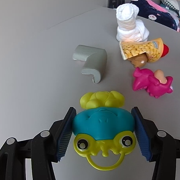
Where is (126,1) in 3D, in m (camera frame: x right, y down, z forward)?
(0.216, -0.553, 0.597)

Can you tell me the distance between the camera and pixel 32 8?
0.838 ft

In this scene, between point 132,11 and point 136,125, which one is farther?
point 132,11

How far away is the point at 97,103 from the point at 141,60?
138mm

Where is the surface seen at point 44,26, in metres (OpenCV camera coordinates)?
(-0.146, -0.191, 0.325)

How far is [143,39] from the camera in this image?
24.1cm

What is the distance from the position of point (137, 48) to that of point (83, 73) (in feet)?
0.312

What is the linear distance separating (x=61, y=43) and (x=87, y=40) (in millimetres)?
64

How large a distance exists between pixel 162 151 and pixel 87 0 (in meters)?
0.509

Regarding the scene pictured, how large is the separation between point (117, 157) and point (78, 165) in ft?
0.161

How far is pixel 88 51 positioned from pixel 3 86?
0.610 feet

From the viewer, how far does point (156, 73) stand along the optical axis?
0.525 feet

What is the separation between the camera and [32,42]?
0.971 ft

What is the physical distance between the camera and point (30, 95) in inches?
7.54

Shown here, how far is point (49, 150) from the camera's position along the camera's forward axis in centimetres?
7.1

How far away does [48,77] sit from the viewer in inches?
8.41

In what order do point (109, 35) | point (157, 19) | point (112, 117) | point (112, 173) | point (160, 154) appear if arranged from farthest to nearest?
point (157, 19) > point (109, 35) > point (112, 173) > point (112, 117) > point (160, 154)

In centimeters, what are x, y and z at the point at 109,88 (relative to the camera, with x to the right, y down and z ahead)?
(3.1, -0.3, 19.3)

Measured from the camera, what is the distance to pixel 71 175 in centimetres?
12.0

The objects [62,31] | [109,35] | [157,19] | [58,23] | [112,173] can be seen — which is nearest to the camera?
[112,173]

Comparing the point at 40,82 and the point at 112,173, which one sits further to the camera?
the point at 40,82

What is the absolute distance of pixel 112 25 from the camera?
335mm

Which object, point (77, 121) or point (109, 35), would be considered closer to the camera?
point (77, 121)
